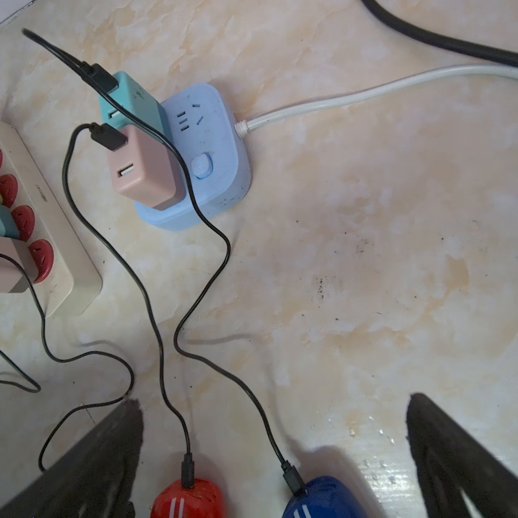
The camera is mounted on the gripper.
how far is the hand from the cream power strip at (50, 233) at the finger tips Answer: 27.9 centimeters
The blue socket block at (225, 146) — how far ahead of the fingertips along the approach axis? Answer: 16.9 centimeters
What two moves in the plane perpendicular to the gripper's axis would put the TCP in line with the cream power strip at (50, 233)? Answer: Left by 21.0 centimeters, down by 2.0 centimeters
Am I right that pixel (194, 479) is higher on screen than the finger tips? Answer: No
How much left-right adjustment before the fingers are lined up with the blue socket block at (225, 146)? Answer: Left by 3.9 centimeters
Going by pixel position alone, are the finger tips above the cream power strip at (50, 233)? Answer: No
